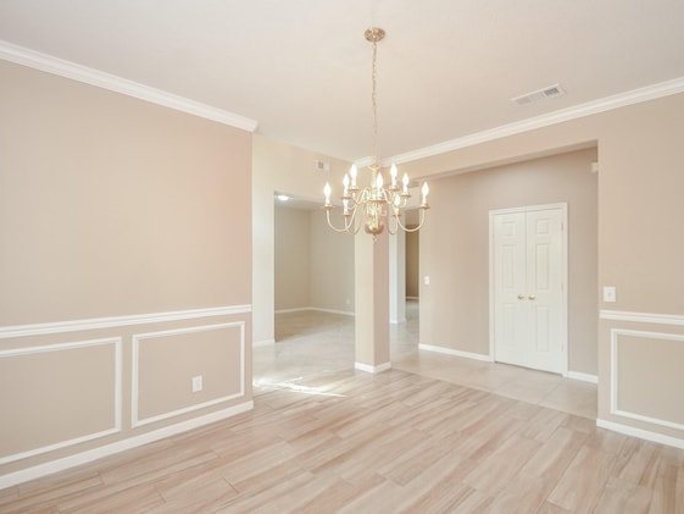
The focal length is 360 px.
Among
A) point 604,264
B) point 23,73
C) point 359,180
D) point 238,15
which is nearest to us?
point 238,15

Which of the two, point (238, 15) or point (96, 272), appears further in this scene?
point (96, 272)

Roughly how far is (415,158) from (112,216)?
338 cm

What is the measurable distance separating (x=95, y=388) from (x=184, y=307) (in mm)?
856

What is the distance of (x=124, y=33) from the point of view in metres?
2.25

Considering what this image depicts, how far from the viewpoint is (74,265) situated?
2629 millimetres

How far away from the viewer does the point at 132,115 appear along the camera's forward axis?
115 inches

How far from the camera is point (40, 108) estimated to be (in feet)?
8.24

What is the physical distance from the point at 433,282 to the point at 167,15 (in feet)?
16.3

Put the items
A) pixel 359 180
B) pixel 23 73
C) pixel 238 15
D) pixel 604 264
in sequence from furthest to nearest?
1. pixel 359 180
2. pixel 604 264
3. pixel 23 73
4. pixel 238 15

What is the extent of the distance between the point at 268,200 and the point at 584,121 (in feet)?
14.8

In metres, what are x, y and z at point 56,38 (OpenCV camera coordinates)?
(-1.82, -1.39, 2.31)

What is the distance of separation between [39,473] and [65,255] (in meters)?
1.48

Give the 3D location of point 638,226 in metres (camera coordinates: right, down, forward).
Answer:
(2.49, -0.26, 3.03)

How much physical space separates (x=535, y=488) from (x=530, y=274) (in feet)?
10.3

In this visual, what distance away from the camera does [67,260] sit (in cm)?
260

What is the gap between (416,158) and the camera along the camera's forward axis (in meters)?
4.58

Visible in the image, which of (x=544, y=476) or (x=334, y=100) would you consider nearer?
(x=544, y=476)

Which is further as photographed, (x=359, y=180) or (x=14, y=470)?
(x=359, y=180)

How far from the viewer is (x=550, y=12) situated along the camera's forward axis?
6.73 feet

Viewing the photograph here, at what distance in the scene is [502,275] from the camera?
5164mm

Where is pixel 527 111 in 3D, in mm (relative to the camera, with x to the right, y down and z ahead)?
(1729, -1354, 3364)

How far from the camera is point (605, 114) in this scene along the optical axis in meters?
3.18
